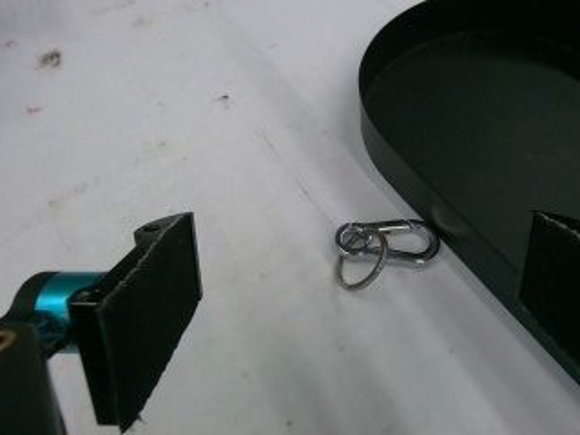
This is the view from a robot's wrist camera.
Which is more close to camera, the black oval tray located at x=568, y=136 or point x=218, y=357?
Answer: point x=218, y=357
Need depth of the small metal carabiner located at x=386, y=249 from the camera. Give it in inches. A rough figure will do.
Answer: approximately 7in
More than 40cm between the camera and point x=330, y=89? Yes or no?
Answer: no
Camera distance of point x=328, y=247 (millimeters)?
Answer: approximately 190mm
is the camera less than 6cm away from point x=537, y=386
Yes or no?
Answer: no
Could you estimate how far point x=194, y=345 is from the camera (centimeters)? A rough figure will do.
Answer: approximately 18cm
